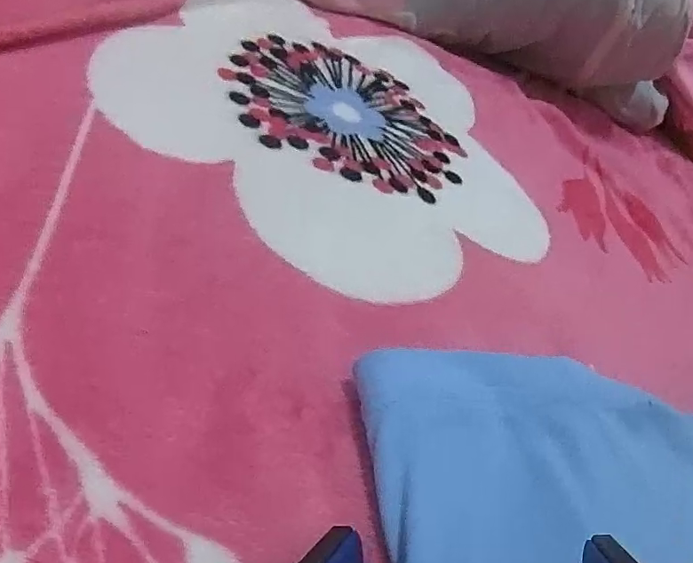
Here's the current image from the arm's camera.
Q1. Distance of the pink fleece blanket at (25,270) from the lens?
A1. 0.175 meters

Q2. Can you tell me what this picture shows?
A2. A folded piece of light blue fabric lies on a pink blanket with a big white flower design, with the gripper's fingertips at the bottom edge and some pale grey fabric at the top.

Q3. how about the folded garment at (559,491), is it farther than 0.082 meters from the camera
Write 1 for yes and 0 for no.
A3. 1

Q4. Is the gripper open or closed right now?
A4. It's open.

